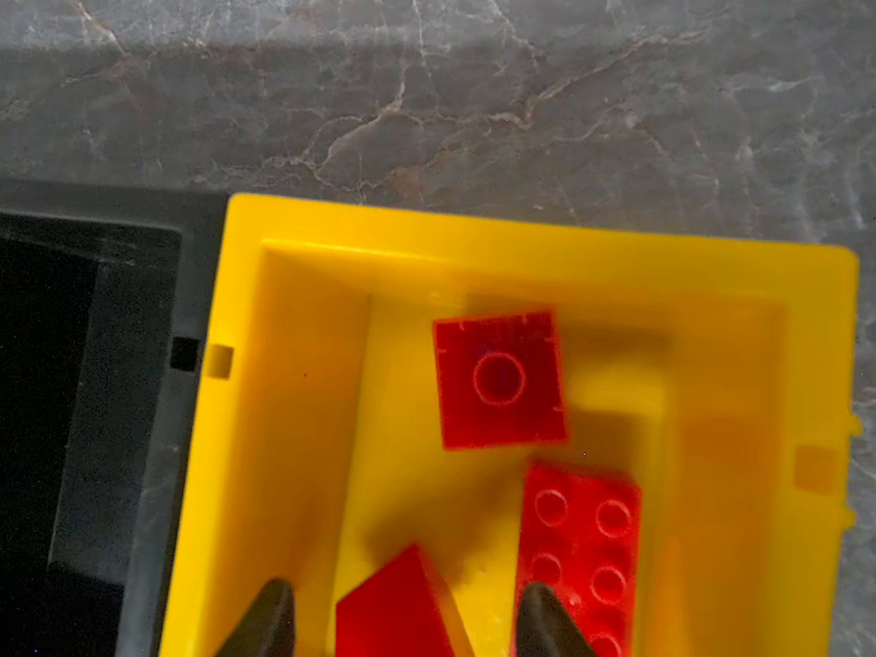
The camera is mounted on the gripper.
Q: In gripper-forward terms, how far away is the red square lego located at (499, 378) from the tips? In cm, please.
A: Around 4.8 centimetres forward.
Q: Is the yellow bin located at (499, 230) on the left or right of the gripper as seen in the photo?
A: Should be right.
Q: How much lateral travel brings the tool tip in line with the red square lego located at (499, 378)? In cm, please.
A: About 2.5 centimetres right, I think.
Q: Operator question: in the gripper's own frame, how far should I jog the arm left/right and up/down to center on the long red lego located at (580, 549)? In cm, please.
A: Move 4.8 centimetres right and 3.0 centimetres down.
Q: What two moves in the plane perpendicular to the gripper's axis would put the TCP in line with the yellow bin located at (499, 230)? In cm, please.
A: Move the gripper 1.9 centimetres right and 5.5 centimetres up.
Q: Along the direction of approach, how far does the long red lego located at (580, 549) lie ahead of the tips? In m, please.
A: 0.035 metres in the pointing direction.
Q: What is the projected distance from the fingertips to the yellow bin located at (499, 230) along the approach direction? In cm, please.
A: Something like 3.3 centimetres.
